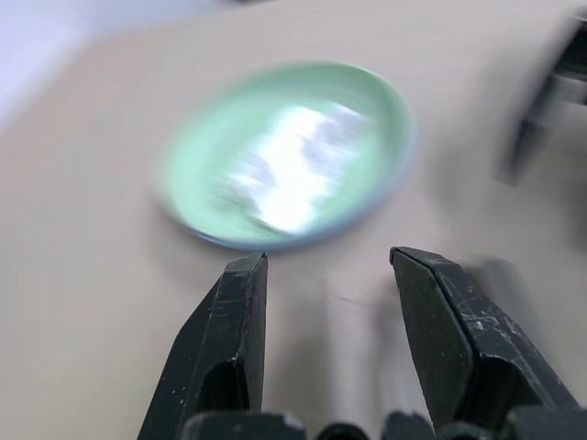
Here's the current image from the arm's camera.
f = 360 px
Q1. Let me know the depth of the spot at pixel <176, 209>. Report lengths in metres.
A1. Approximately 0.251 metres

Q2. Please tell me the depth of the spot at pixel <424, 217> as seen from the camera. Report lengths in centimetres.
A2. Approximately 22.3 centimetres

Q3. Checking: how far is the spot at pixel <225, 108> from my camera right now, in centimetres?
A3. Approximately 31.6 centimetres

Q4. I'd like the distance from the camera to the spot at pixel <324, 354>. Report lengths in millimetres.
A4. Approximately 188 millimetres

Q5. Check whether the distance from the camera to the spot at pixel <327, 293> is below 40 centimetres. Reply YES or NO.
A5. YES

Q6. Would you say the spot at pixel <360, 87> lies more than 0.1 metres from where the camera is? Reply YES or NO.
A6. YES

